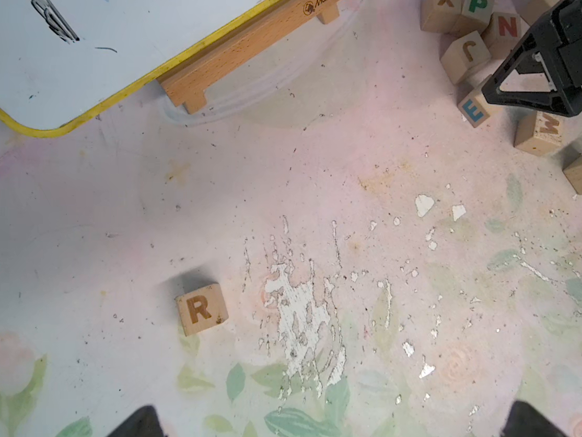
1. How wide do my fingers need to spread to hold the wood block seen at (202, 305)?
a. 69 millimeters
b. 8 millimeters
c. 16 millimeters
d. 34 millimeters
d
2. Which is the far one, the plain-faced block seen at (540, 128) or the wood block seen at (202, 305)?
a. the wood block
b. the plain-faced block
b
